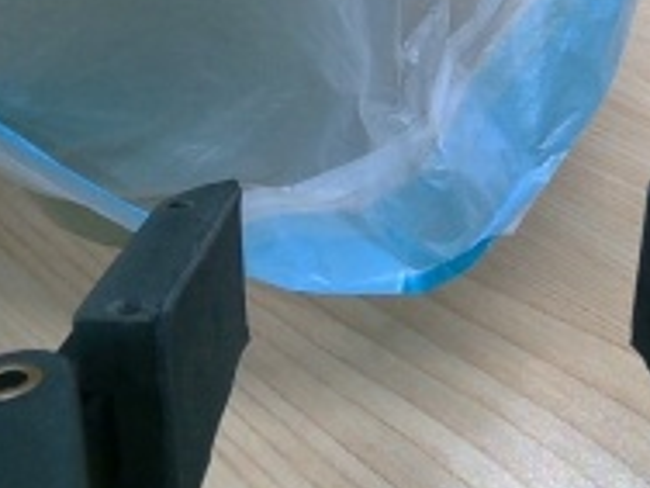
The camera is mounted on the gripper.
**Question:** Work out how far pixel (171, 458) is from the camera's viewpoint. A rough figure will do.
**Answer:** 0.07 m

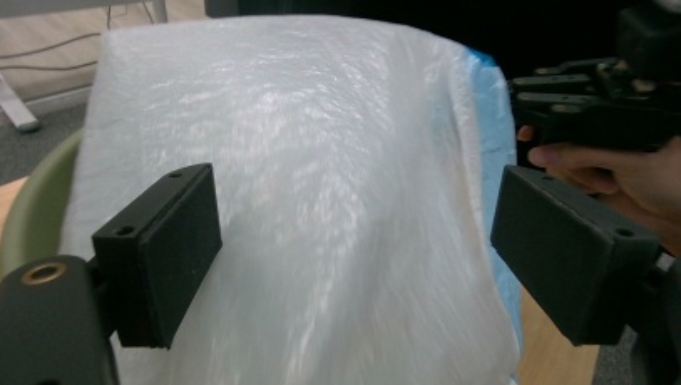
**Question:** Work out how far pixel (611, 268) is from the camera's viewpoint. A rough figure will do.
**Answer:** 0.07 m

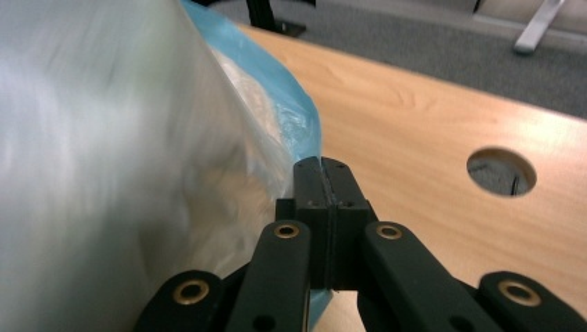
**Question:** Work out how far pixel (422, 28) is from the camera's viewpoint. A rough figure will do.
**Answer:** 1.40 m

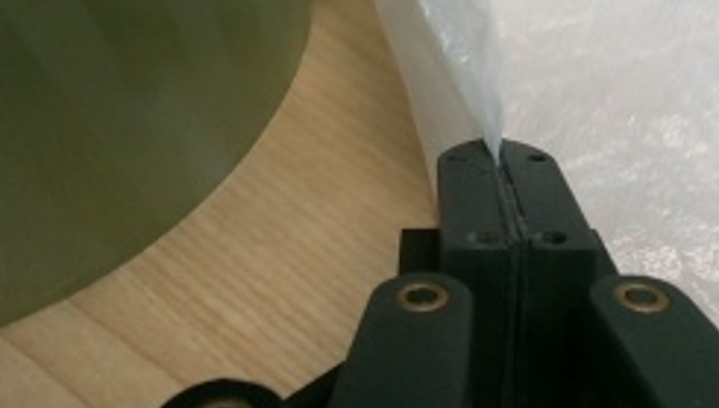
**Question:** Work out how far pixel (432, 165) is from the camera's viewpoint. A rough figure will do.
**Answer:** 0.11 m

